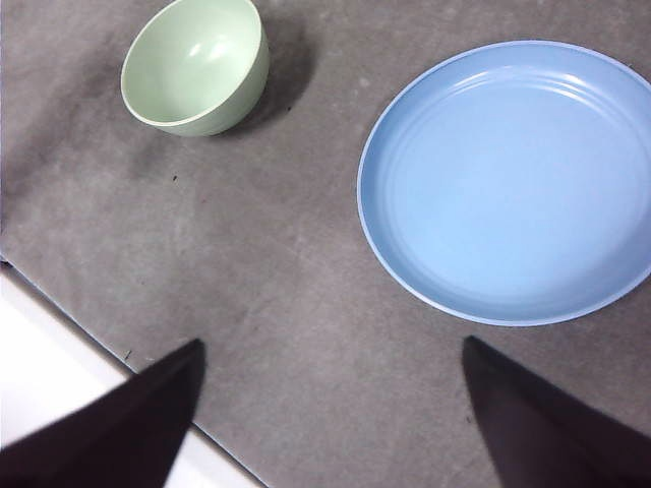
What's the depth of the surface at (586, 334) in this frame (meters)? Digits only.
0.276

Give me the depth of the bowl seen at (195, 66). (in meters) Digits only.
0.440

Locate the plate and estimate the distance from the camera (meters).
(514, 178), 0.314 m

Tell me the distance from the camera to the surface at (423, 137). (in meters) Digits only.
0.345

